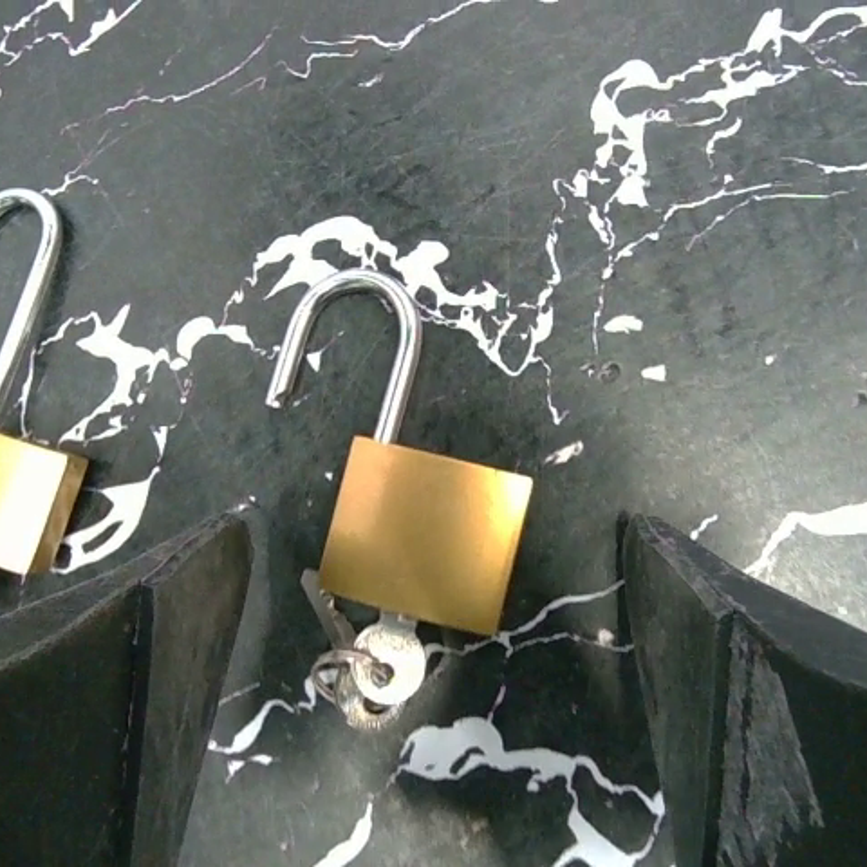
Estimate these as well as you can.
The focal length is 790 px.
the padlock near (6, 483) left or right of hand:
left
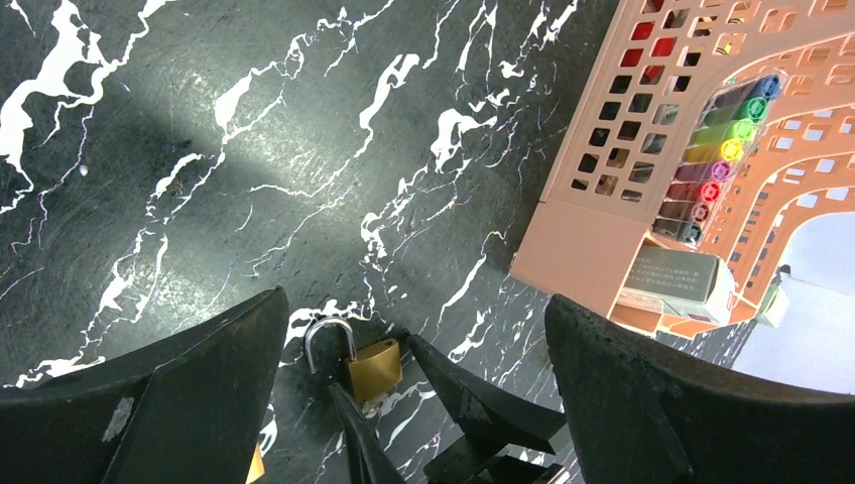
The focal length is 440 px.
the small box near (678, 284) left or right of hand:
right
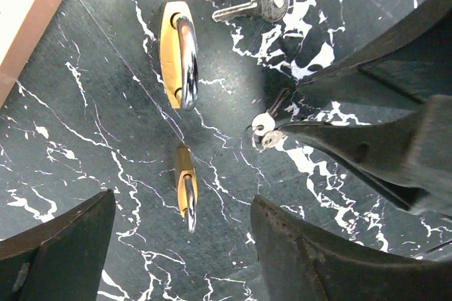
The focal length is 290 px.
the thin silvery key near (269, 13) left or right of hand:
right
